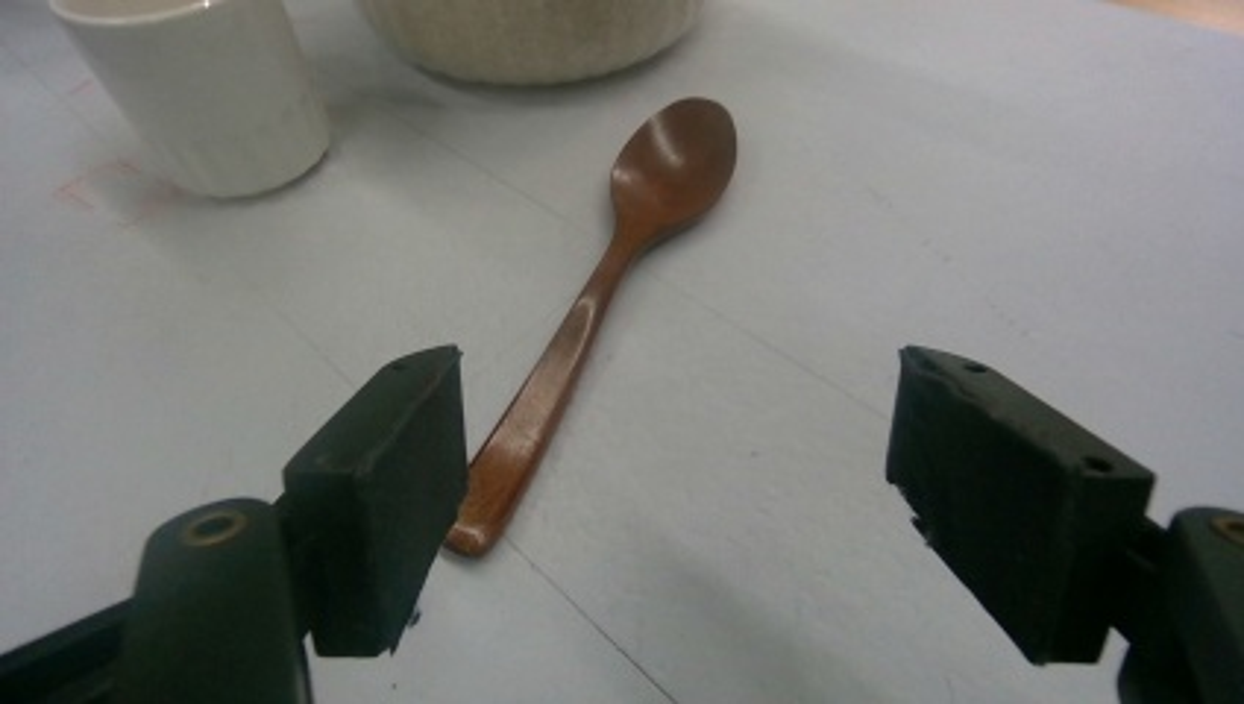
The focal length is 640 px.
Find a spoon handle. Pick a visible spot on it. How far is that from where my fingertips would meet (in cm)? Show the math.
Where the fingertips would meet: at (671, 388), depth ≈ 11.2 cm
Spoon handle: at (506, 459), depth ≈ 16.6 cm
Forward = object depth - fingertip depth = 16.6 - 11.2 = 5.4 cm
Right of the fingertips ≈ -3.9 cm
Down from the fingertips ≈ 2.2 cm
Straight-line distance = sqrt(forward^2 + right^2 + down^2) = sqrt(5.4^2 + (-3.9)^2 + 2.2^2) = 7.0 cm
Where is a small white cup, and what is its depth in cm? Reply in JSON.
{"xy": [195, 63], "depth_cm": 19.6}
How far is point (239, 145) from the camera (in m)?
0.22
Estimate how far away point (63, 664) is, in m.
0.06
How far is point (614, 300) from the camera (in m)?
0.21
